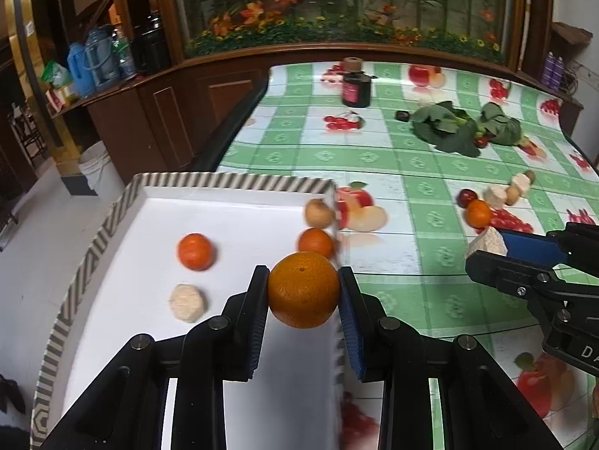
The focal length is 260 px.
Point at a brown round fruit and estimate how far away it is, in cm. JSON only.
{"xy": [304, 288], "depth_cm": 10.2}
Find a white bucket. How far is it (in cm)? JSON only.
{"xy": [96, 165], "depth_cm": 128.8}
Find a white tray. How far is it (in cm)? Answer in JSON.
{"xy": [280, 417], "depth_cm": 13.5}
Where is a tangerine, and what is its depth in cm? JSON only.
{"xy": [478, 213], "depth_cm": 23.0}
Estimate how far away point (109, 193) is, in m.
1.434
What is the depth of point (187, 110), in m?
1.257
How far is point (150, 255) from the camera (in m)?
0.223
